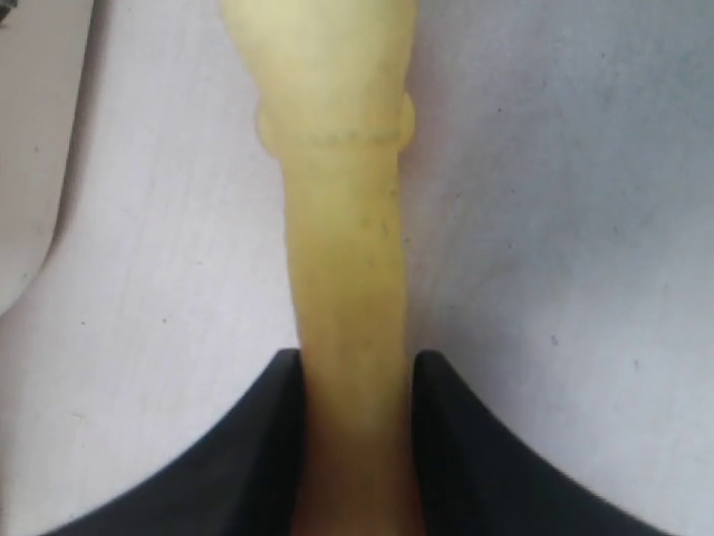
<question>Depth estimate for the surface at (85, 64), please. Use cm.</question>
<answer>Close to 15.9 centimeters.</answer>
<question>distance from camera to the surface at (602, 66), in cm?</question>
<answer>Around 12.4 centimeters.</answer>
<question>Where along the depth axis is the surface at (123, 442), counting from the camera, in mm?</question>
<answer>It's about 162 millimeters away.</answer>
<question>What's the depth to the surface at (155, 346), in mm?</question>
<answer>Close to 159 millimeters.</answer>
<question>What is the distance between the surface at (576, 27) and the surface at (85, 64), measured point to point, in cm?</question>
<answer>Estimated: 13.1 centimeters.</answer>
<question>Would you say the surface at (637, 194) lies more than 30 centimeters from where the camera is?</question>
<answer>no</answer>
